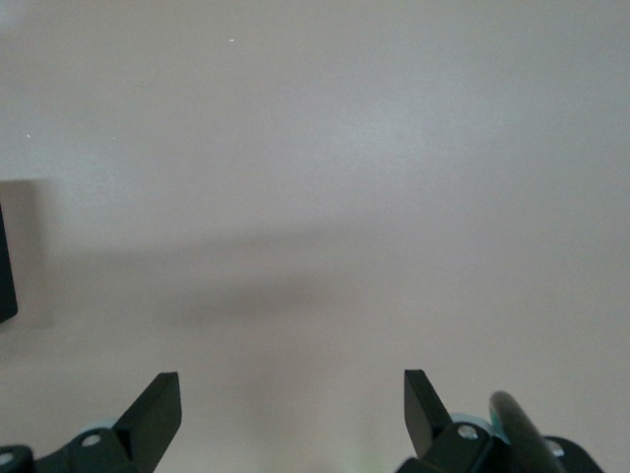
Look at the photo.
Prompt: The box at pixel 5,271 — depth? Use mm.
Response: 624 millimeters

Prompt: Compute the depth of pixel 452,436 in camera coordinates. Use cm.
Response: 10.3 centimeters

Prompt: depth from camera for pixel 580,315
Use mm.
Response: 615 millimeters

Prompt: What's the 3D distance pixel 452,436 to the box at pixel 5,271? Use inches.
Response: 29.9 inches

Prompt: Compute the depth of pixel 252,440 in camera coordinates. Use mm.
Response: 676 millimeters

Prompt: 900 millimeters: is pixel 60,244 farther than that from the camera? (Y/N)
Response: N

